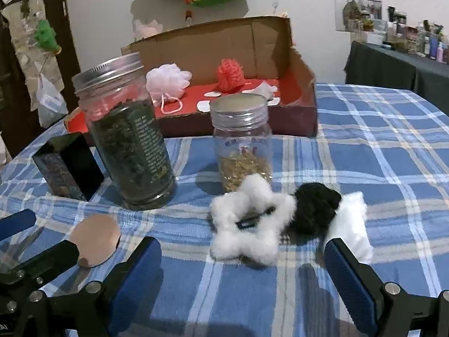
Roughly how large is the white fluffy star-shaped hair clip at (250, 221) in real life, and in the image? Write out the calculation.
True size ≈ 5.6 cm
Opposite edges: (248, 257), (255, 174)
Apparent size = sqrt((255 - 248)^2 + (257 - 174)^2) = 83 px
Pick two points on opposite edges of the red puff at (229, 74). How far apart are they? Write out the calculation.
True size ≈ 4.9 cm
Opposite edges: (216, 77), (243, 72)
Apparent size = sqrt((243 - 216)^2 + (77 - 72)^2) = 27 px
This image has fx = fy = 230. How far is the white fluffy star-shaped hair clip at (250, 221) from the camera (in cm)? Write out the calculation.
Distance from the camera = focal length * true size / apparent size = 230 * 5.6 / 83 = 15.5 cm
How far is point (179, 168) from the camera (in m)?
0.232
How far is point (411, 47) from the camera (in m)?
0.772
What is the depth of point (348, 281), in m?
0.079
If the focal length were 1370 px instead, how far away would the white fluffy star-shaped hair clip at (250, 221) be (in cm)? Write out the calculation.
Distance from the camera = focal length * true size / apparent size = 1370 * 5.6 / 83 = 92.4 cm
